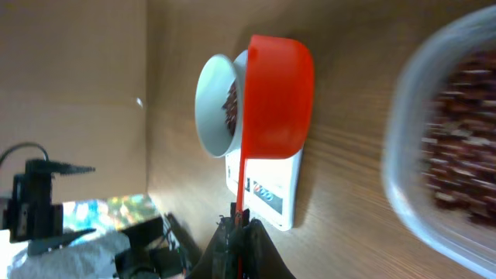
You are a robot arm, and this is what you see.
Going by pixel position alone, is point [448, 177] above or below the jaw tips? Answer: above
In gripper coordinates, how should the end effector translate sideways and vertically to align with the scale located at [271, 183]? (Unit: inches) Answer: right 1.2, down 4.4
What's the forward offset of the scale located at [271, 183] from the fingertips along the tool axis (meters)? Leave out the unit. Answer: 0.196
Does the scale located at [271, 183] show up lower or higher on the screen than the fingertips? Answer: higher
